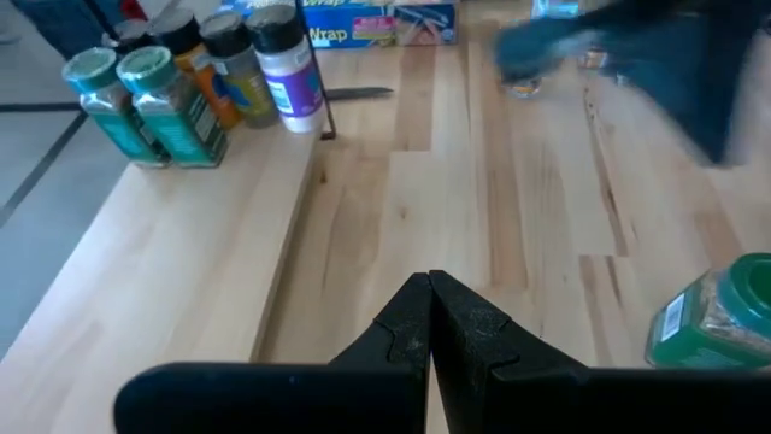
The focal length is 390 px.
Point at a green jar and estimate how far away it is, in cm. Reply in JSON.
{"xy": [175, 110], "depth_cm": 32.6}
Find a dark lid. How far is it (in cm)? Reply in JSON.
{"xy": [274, 24], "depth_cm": 31.6}
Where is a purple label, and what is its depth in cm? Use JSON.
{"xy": [295, 88], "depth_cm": 35.7}
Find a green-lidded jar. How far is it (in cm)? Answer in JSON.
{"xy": [89, 74], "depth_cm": 31.1}
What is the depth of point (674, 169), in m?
0.376
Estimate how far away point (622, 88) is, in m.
0.450
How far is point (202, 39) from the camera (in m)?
0.338
